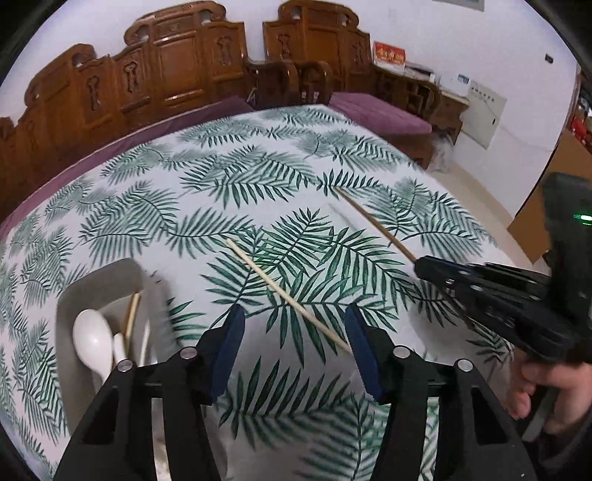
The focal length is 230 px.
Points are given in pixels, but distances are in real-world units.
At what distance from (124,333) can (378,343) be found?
0.738 feet

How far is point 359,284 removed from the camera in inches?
8.77

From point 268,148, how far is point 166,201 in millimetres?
204

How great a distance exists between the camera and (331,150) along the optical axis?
38.9 cm

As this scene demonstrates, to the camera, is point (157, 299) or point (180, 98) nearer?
point (157, 299)

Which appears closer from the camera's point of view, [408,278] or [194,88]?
[408,278]

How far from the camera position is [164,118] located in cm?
84.4

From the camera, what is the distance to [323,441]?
13.2 centimetres

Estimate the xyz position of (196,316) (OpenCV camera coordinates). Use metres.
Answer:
(-0.093, 0.062, 0.194)

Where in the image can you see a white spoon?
(90, 338)

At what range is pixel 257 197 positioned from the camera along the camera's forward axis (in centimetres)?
29.7

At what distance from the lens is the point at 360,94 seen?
1.118 metres

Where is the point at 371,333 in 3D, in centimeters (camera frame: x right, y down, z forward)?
(3.3, 3.6, 9.1)

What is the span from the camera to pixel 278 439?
0.437 ft

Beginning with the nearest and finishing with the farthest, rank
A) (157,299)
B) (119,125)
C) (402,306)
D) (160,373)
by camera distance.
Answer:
1. (160,373)
2. (157,299)
3. (402,306)
4. (119,125)

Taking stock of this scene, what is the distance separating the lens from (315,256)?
0.242m

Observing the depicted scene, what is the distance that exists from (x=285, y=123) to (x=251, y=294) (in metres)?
0.424

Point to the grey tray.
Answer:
(122, 273)

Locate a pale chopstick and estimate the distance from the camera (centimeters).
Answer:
[286,296], 20.9 centimeters

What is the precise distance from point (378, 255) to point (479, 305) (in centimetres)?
14.9
